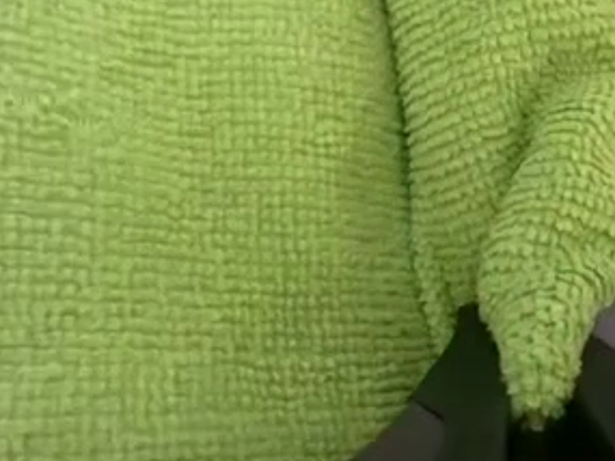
Operator: In this picture, how far from the camera is the point at (14, 235)? I need it in cm.
Robot: 9.9cm from the camera.
Operator: Am I right that the point at (395, 352) is closer to the camera than the point at (544, 341), or not? Answer yes or no.
Robot: No.
Operator: If you measured straight from the point at (460, 7) to the point at (544, 341) with a ruler, what would you get? I need it in cm.
Robot: About 5.9cm.
Operator: The point at (499, 248) is how far from the camera? I need it in cm.
Robot: About 9.1cm from the camera.
Operator: What depth would a depth sensor at the camera report for the point at (460, 7)? I need it in cm.
Robot: Roughly 11.2cm.
Operator: Give me the depth of the point at (108, 250). I need it in cm.
Robot: 10.3cm.
Operator: Checking: how far is the point at (493, 104) from my camera right now? I need it in cm.
Robot: That's 10.6cm.
